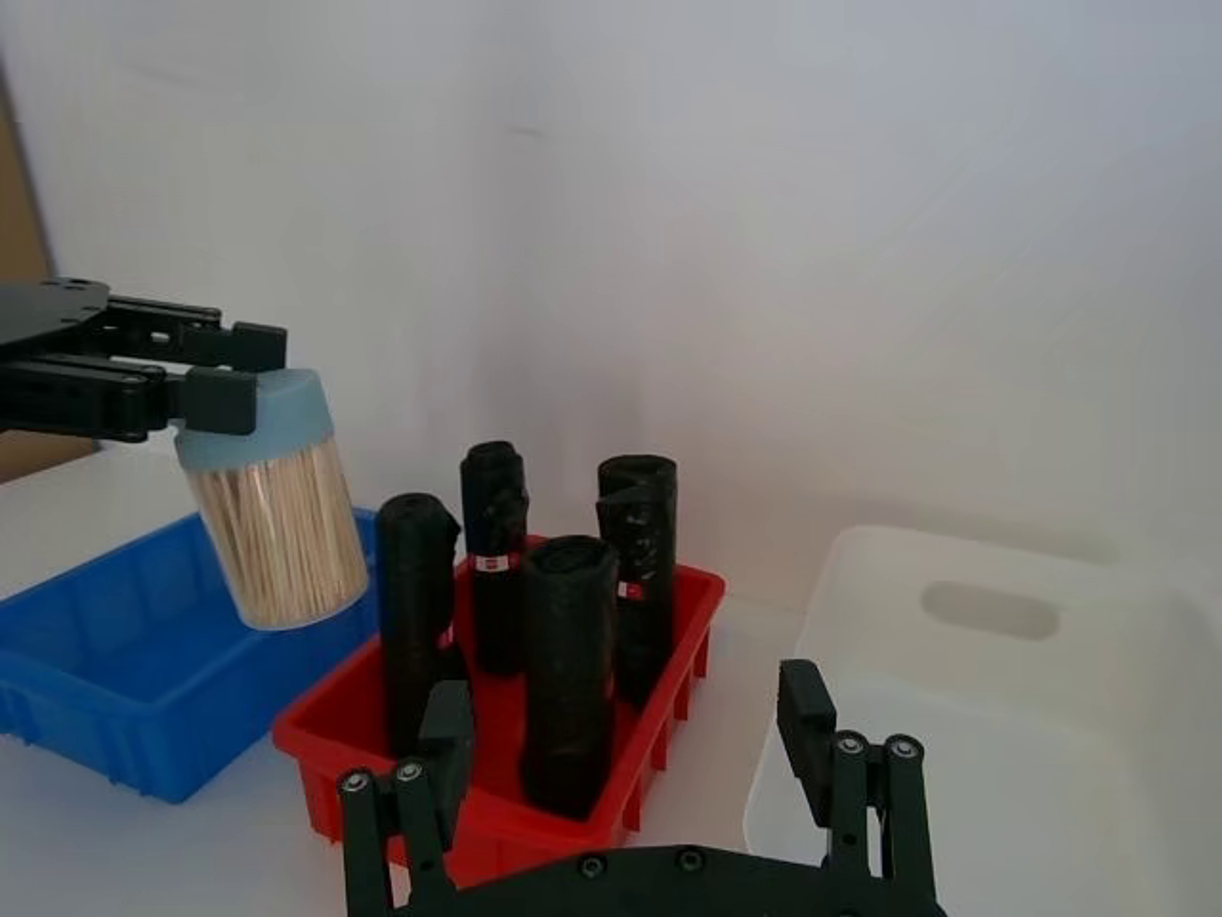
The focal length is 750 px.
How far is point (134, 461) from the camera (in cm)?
83.3
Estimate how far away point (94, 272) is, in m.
0.789
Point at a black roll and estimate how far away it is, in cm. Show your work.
Position in the image: (569, 572)
Edges: (526, 676), (612, 677)
Apparent size = √((612 − 526)² + (677 − 676)²) = 86 px
True size ≈ 4.1 cm
Depth = focal length × true size / apparent size = 750 × 4.1 / 86 = 35.8 cm
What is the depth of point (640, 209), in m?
0.539
